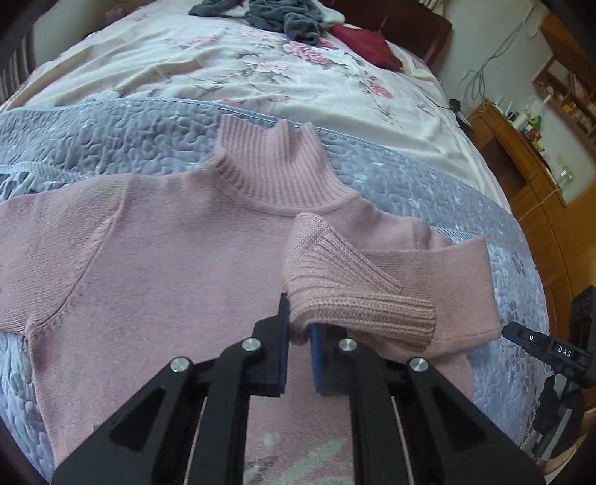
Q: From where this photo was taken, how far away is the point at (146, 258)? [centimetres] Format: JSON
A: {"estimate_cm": 16.6}
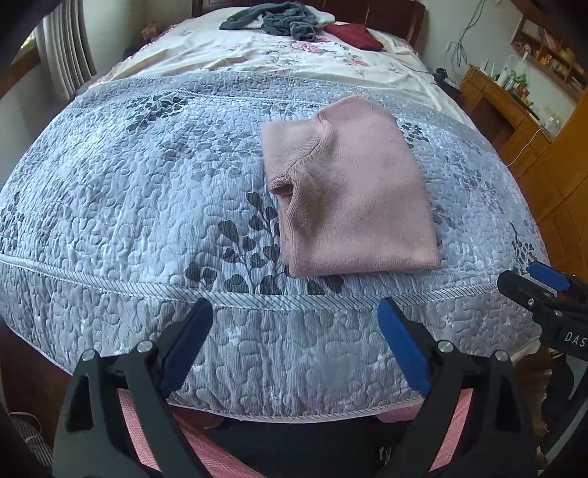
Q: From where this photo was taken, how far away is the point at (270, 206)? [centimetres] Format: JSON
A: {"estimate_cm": 31.7}
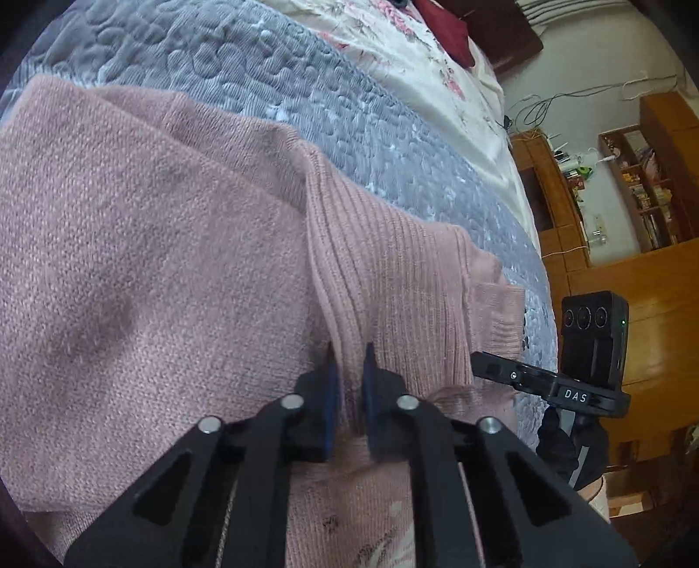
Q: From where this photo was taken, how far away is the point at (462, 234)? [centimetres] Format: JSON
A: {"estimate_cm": 24.6}
